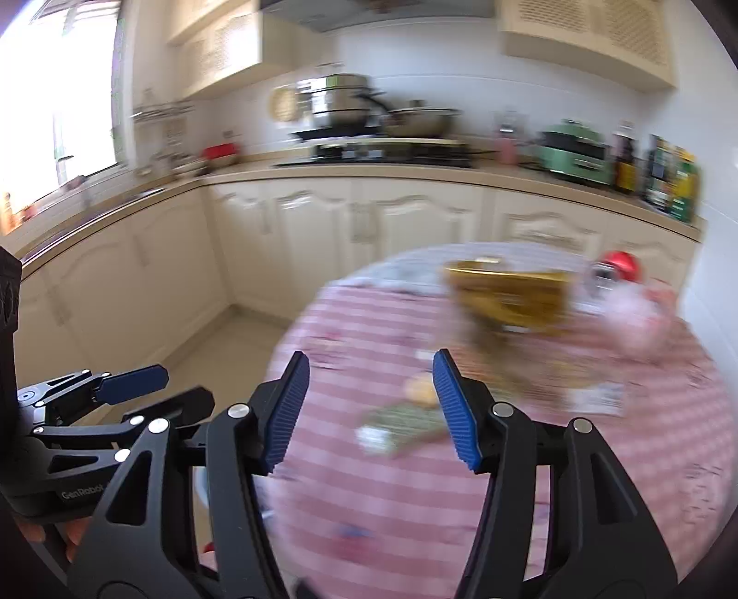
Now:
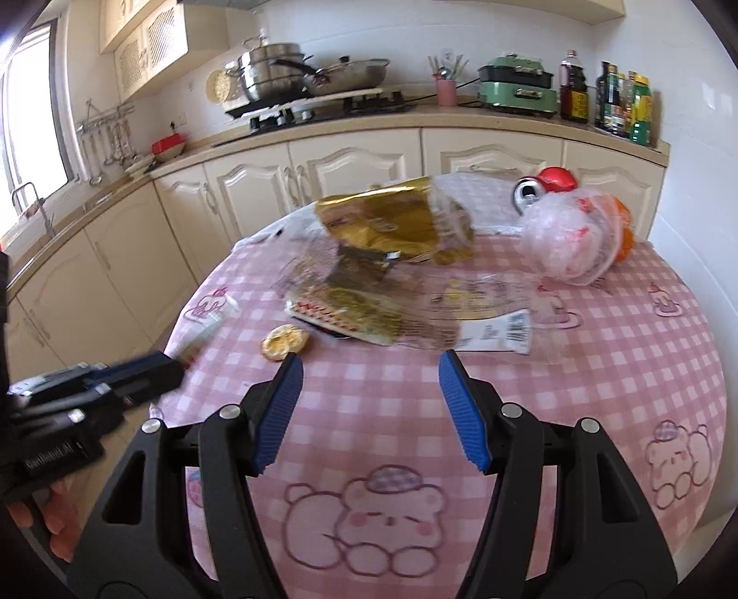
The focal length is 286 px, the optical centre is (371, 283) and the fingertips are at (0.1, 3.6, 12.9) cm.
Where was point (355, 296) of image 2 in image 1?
[489, 362]
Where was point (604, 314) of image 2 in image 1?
[657, 385]
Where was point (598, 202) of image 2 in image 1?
[664, 294]
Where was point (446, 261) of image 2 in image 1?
[550, 335]
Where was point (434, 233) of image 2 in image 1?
[552, 313]
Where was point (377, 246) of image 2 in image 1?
[496, 316]
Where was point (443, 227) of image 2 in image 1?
[562, 311]
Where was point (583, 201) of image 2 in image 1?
[654, 293]
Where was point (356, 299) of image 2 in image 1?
[489, 365]
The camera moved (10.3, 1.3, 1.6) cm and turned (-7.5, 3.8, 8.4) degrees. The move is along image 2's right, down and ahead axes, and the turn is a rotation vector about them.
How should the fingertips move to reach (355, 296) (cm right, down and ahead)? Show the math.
In image 1: (489, 362)
Lens distortion: too large to triangulate
Depth ≈ 20.7 cm
Right of the camera = (x − centre x) × depth ÷ focal length = (355 − 371) × 20.7 ÷ 286 = -1.2 cm
Down from the camera = (y − centre y) × depth ÷ focal length = (296 − 283) × 20.7 ÷ 286 = 0.9 cm
From the fingertips = (right, down, depth) − fingertips = (-1.2, 0.9, 20.7) − (0.1, 3.6, 12.9) = (-1.3, -2.7, 7.8) cm
Between the fingers? no
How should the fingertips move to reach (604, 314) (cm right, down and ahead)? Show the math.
In image 1: (657, 385)
Lens distortion: too large to triangulate
Depth ≈ 17.7 cm
Right of the camera ≈ 19.3 cm
Down from the camera ≈ 2.6 cm
From the fingertips = (right, down, depth) − fingertips = (19.3, 2.6, 17.7) − (0.1, 3.6, 12.9) = (19.2, -1.0, 4.8) cm
Between the fingers? no
